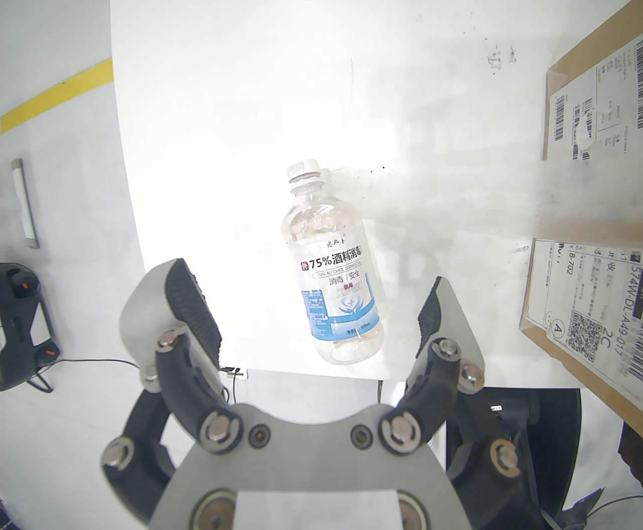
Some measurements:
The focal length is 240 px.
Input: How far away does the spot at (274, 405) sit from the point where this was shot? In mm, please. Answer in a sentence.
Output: The distance from the camera to the spot at (274, 405) is 1080 millimetres.
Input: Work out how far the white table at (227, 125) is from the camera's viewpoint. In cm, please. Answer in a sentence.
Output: Measured from the camera, the white table at (227, 125) is 24.7 centimetres away.
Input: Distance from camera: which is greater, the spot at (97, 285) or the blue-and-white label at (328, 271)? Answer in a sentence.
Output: Between the spot at (97, 285) and the blue-and-white label at (328, 271), the object deeper in the scene is the spot at (97, 285).
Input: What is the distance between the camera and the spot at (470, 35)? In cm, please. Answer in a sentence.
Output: The spot at (470, 35) lies at roughly 18.6 centimetres from the camera.
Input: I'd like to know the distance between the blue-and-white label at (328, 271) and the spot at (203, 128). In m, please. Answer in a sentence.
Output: A string stretched from the blue-and-white label at (328, 271) to the spot at (203, 128) would measure 0.212 metres.
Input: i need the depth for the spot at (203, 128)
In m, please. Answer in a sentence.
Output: The depth of the spot at (203, 128) is 0.253 metres.
